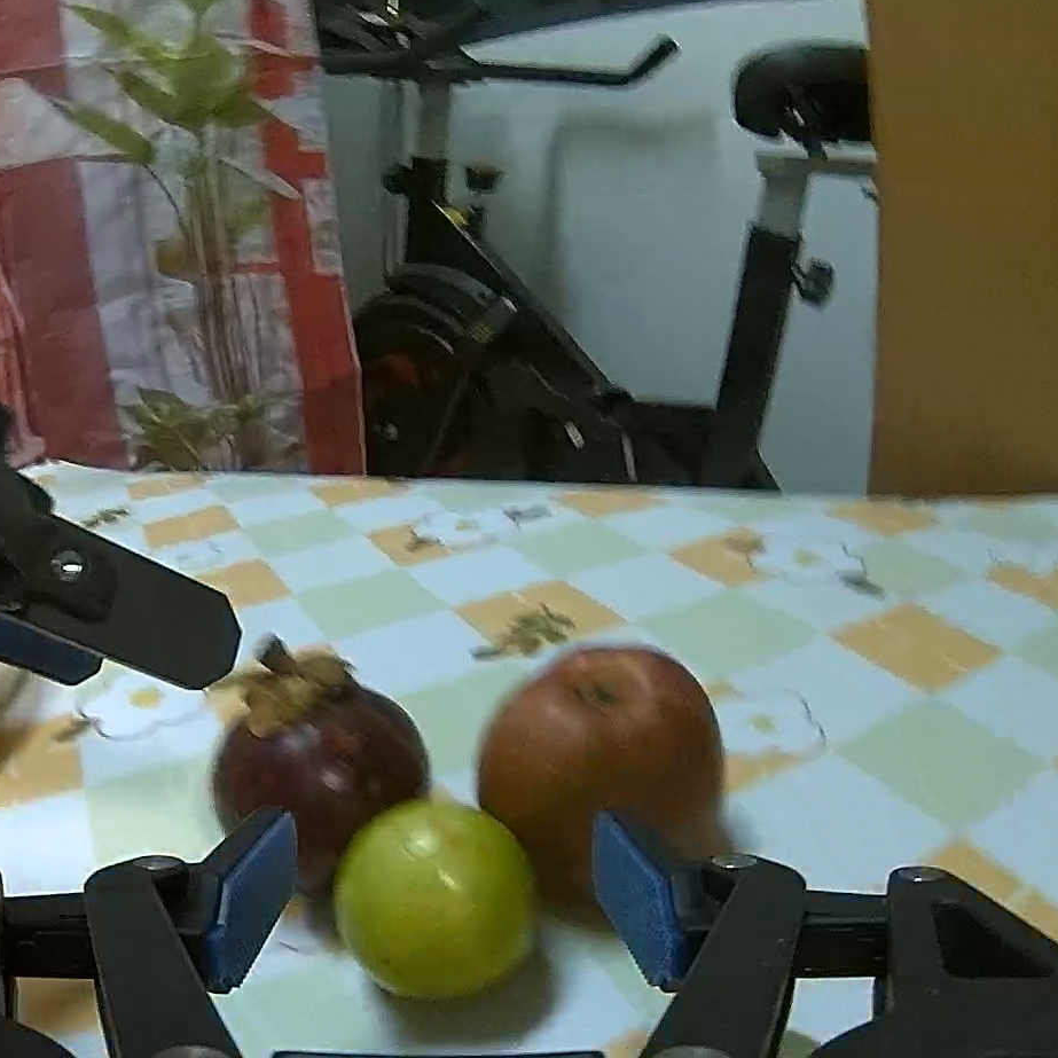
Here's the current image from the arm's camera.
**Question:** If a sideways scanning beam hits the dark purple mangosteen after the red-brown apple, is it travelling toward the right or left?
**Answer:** Left

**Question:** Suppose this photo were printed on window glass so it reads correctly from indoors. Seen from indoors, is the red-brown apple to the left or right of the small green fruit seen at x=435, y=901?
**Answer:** Right

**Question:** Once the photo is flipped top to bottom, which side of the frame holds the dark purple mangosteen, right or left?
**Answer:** Left

